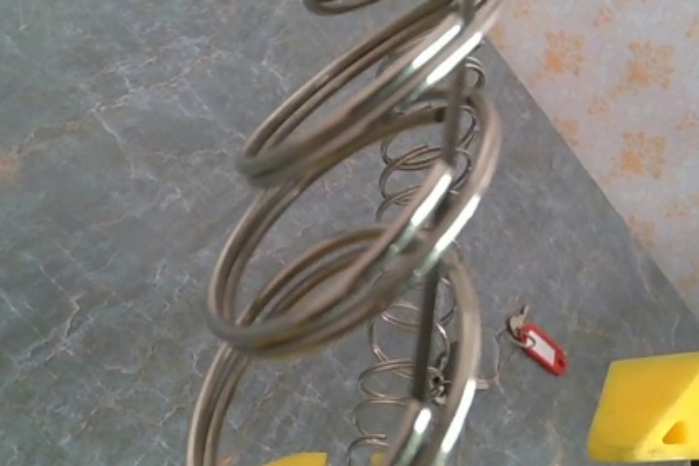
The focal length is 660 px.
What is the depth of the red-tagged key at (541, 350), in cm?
46.6
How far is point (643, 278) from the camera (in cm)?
63.3
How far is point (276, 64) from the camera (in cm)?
46.5
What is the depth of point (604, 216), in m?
0.656
